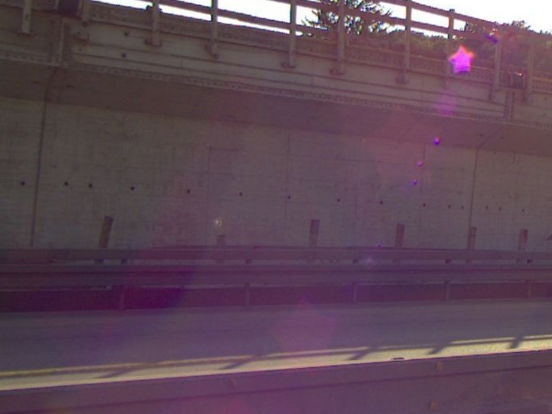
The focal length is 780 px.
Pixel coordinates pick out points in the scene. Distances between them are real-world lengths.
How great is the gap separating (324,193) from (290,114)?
6.23 feet

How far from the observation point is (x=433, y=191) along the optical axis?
18.7m

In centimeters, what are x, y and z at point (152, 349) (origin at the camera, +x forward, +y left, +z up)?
(826, 125, -140)

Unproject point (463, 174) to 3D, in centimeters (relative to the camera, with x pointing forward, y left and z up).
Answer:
(1903, -467, 79)

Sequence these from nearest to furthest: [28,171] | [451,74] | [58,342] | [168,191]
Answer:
[58,342], [28,171], [168,191], [451,74]

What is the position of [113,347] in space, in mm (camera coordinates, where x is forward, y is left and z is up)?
(8400, 1651, -1398)

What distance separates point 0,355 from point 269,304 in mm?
5193

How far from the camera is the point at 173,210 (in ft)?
53.3

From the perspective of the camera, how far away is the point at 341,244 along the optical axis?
16.1 meters

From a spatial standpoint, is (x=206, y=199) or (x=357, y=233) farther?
(x=357, y=233)

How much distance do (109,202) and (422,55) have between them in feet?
24.0

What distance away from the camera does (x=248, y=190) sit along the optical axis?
16.8m

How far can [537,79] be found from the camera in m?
18.6

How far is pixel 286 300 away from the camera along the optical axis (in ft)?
42.9

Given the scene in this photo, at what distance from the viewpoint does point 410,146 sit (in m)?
18.4

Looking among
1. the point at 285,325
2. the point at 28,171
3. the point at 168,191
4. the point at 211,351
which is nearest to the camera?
the point at 211,351

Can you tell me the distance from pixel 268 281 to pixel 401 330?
16.9 feet

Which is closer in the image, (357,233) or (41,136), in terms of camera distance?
(41,136)

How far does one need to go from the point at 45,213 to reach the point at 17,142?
52.2 inches

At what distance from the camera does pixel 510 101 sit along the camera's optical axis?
1827 centimetres

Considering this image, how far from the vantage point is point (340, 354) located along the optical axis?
26.7 ft

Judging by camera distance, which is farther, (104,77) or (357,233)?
(357,233)

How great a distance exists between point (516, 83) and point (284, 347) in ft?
39.9
